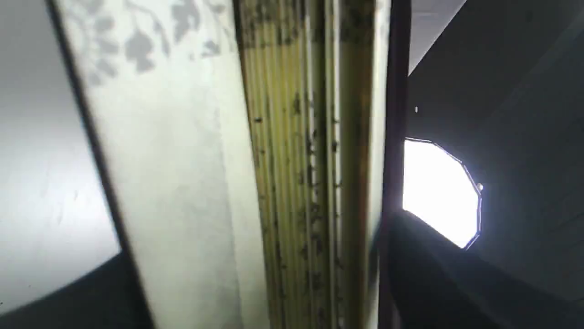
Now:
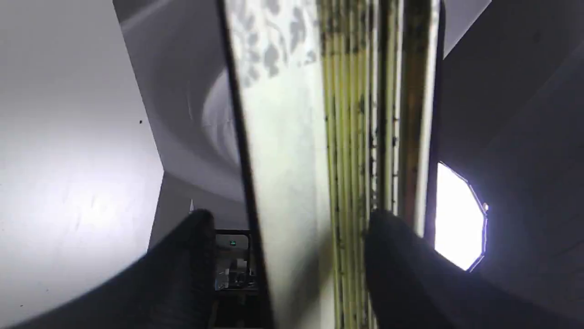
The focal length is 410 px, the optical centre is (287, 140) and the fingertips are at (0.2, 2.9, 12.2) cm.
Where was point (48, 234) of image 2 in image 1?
[27, 230]
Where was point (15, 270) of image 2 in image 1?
out of view
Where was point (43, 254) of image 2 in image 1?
[20, 252]
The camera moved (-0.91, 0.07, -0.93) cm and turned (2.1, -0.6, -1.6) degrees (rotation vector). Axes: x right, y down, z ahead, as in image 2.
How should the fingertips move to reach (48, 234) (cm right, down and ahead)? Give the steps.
Match in image 1: (27, 230)
Lens distortion: small
With the camera's turn undone = (27, 230) rotated by (-2.1, 0.6, 1.6) degrees = (28, 238)
Parallax in x = 28 - 48 = -20 px
Pixels from centre = 28 - 287 = -259 px
Depth = (focal length * move right - pixels from centre * move ahead) / parallax = (410 * (-0.91) - (-259) * (-0.93)) / (-20) = (-373.1 - 240.87) / (-20) = -613.97 / (-20) = 30.7 cm
Right of the camera ~ -17.7 cm
Down from the camera ~ 6.9 cm
From the fingertips = (right, down, depth) - fingertips = (-17.7, 6.9, 30.7) - (0.2, 2.9, 12.2) = (-17.9, 4.0, 18.5) cm
Would closing now pinch that exact spot? no
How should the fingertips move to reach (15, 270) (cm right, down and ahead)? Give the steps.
Match in image 1: out of view, so can't triangulate
Depth by eye ~ 27.1 cm
Right of the camera ~ -17.8 cm
Down from the camera ~ 8.5 cm
From the fingertips = (right, down, depth) - fingertips = (-17.8, 8.5, 27.1) - (0.2, 2.9, 12.2) = (-18.0, 5.6, 14.9) cm
Would closing now pinch that exact spot? no
